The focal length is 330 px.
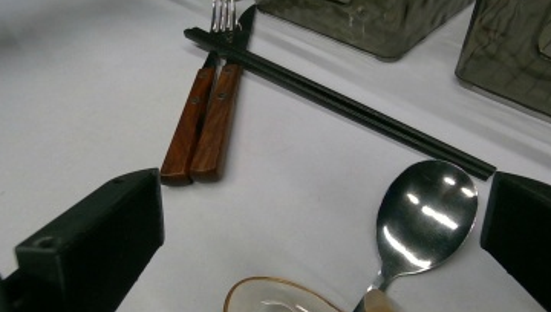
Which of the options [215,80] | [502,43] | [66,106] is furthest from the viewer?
[66,106]

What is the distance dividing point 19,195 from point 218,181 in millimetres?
121

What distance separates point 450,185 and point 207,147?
4.67 inches

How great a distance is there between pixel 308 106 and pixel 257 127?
3.4 centimetres

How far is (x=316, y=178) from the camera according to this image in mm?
170

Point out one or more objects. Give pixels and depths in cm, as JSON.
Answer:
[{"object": "metal spoon", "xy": [426, 217], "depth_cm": 13.4}]

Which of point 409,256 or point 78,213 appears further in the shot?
point 409,256

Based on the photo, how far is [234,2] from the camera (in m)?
0.296

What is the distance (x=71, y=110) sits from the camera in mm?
247

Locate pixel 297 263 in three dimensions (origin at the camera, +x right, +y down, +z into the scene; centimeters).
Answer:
(1.0, 4.6, 14.2)

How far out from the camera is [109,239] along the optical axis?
0.063 metres

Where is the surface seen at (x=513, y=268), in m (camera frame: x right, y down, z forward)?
(0.057, 0.027, 0.077)

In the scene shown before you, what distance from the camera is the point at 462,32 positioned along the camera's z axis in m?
0.231

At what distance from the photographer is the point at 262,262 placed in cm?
14.5

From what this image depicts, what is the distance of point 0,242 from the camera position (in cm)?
17.7

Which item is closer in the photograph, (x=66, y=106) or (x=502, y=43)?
(x=502, y=43)

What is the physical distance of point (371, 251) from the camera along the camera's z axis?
0.459ft

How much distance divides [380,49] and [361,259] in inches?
5.67
